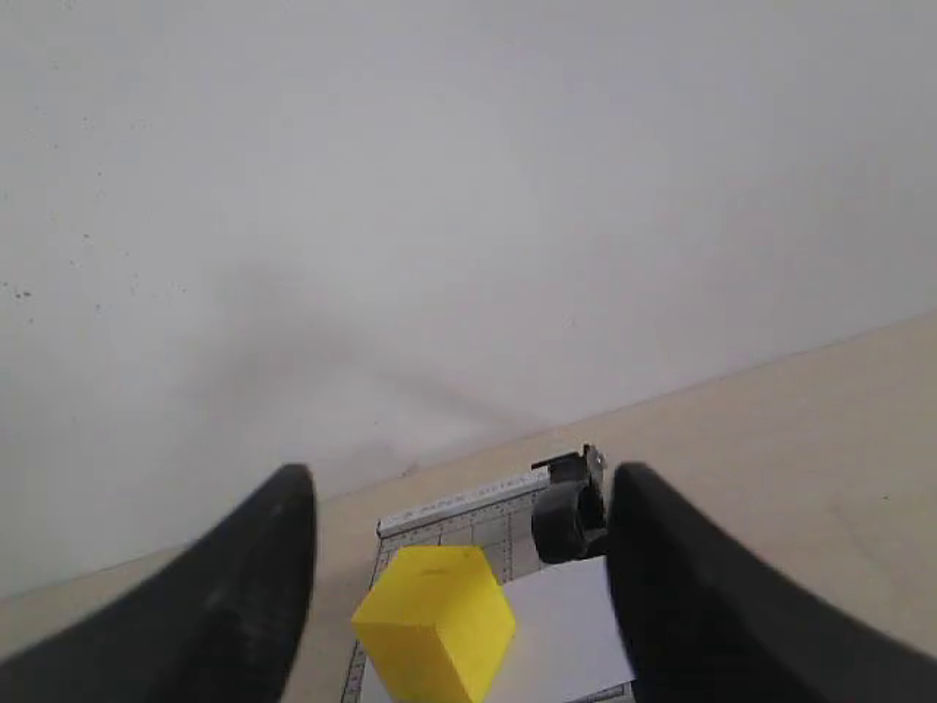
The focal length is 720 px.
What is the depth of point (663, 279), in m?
0.651
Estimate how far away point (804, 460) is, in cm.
53.2
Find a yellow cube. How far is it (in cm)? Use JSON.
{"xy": [434, 623], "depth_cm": 38.3}
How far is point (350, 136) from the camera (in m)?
0.625
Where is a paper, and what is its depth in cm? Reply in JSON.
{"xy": [564, 658], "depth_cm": 40.4}
